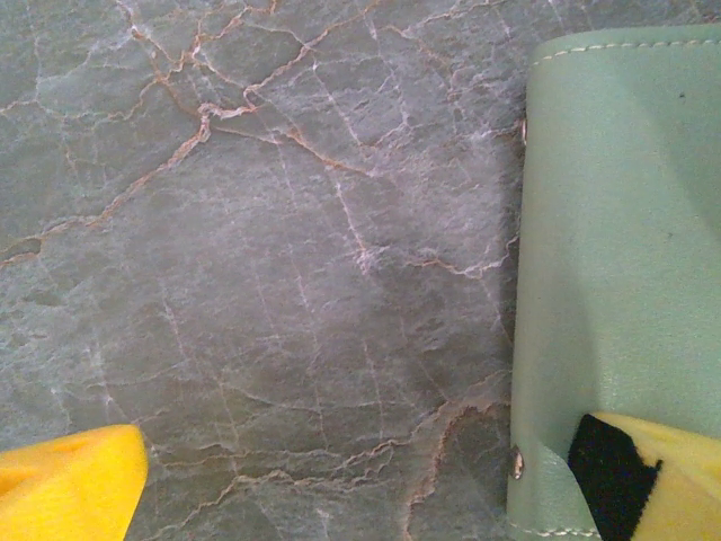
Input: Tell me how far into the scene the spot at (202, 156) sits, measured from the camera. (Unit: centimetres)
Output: Its depth is about 11.0 centimetres.
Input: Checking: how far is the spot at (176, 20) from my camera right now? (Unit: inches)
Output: Its depth is about 4.4 inches.
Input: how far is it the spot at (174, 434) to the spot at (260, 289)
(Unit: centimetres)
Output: Around 4.2 centimetres.
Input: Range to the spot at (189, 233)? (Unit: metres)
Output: Estimated at 0.110 metres.
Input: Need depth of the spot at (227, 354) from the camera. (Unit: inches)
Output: I'd estimate 4.3 inches.
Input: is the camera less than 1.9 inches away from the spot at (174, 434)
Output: No.
